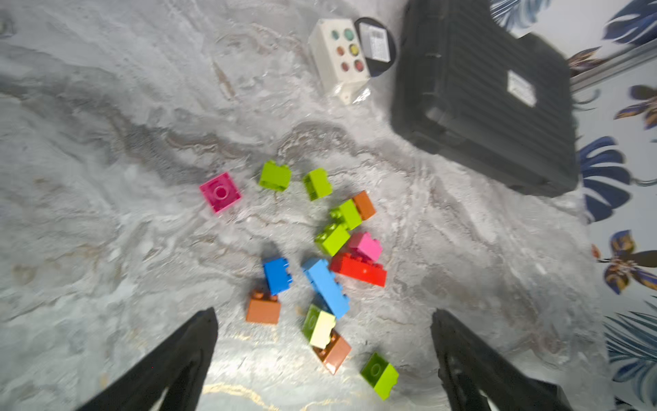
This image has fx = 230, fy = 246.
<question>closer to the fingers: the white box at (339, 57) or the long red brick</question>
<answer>The long red brick</answer>
